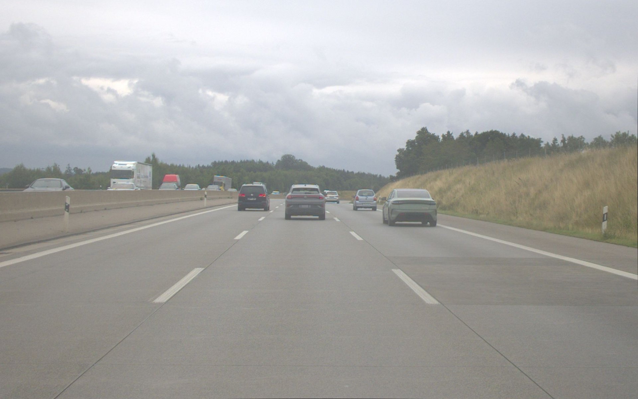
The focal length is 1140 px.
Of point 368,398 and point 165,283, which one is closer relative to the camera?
point 368,398

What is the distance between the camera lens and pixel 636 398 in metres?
8.35

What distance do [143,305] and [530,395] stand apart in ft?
22.7

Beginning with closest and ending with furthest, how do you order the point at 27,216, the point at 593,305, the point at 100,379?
the point at 100,379
the point at 593,305
the point at 27,216

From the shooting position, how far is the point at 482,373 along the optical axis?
9273 mm

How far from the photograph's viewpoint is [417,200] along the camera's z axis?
4230 cm

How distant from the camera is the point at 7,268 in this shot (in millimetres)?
19680

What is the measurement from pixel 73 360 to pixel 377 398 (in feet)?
9.66

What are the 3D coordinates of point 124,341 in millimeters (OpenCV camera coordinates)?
(-1848, 1392, 10952)

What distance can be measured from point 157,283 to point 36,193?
21238mm

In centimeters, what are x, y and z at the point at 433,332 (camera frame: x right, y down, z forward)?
(122, 142, 1187)

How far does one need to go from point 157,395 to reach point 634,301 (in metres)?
8.93

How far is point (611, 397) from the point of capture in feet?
27.5

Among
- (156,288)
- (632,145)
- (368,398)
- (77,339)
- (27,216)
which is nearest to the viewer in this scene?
(368,398)

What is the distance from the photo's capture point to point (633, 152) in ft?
189

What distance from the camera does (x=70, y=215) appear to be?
40983 mm

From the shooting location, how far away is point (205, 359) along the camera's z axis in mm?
9923

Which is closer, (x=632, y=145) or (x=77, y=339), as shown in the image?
(x=77, y=339)

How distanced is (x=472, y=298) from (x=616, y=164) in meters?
45.0

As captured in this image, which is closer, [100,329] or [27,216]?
[100,329]

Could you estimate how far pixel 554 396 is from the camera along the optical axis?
27.6 feet

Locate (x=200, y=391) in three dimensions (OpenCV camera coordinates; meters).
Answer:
(-0.86, 1.44, 8.45)

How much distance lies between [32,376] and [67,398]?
940mm
